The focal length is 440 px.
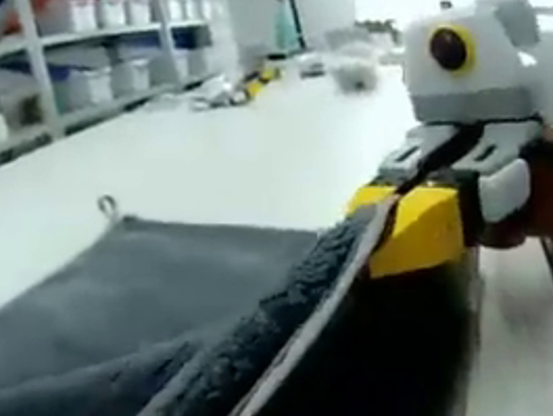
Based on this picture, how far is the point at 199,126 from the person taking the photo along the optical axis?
102.3cm

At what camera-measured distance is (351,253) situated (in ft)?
0.504

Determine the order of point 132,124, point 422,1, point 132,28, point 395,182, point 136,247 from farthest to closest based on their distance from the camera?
point 422,1
point 132,28
point 132,124
point 136,247
point 395,182

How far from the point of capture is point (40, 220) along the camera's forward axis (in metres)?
0.538

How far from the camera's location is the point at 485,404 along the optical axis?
19.4 cm

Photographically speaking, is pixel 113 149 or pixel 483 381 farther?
pixel 113 149

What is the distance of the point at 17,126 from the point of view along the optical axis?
8.924ft

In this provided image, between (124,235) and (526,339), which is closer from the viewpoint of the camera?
(526,339)

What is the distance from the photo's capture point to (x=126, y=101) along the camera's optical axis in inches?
123.79

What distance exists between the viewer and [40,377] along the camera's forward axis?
22.6 cm

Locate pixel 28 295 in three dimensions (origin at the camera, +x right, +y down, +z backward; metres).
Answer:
(-0.212, 0.074, -0.331)

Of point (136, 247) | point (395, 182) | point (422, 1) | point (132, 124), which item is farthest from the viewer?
point (422, 1)

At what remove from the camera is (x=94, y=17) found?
9.493 ft

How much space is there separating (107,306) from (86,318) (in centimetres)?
2.0

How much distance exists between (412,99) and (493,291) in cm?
14.4

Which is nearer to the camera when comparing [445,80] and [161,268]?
[445,80]

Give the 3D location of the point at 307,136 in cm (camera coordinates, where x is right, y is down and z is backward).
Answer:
(5.7, -12.2, -76.1)

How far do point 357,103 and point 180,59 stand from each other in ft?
10.730

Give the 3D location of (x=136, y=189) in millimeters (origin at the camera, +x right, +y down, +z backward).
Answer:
(-196, -28, -600)

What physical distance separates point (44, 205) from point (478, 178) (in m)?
0.605

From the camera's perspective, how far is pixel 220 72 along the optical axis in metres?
4.762

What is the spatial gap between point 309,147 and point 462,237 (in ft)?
1.736

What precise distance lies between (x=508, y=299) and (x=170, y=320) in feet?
0.781
